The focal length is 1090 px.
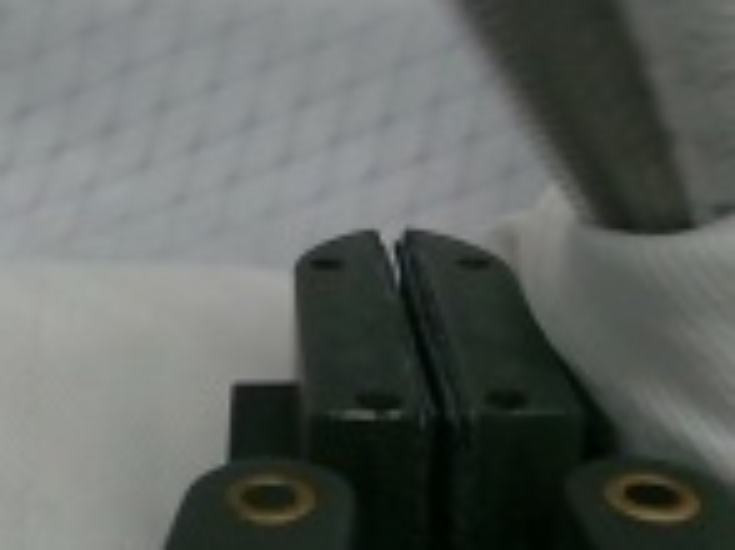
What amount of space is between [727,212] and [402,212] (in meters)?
0.08

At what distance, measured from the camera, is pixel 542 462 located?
0.08 meters

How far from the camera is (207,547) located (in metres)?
0.06

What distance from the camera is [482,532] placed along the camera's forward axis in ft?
0.26

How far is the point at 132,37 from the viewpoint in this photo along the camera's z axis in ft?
0.50

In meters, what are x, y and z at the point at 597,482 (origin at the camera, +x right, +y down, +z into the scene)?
(0.015, 0.014, 0.072)

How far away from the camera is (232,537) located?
65 mm

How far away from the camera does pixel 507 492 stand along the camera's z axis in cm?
7.8

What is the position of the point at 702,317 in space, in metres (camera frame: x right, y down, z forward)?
(0.023, 0.003, 0.078)

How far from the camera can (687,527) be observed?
2.68 inches

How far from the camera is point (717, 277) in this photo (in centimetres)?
7.7

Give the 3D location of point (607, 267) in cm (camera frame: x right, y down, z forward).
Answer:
(1.7, -0.1, 8.1)

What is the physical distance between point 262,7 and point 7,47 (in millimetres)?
37

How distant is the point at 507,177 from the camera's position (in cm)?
15.6
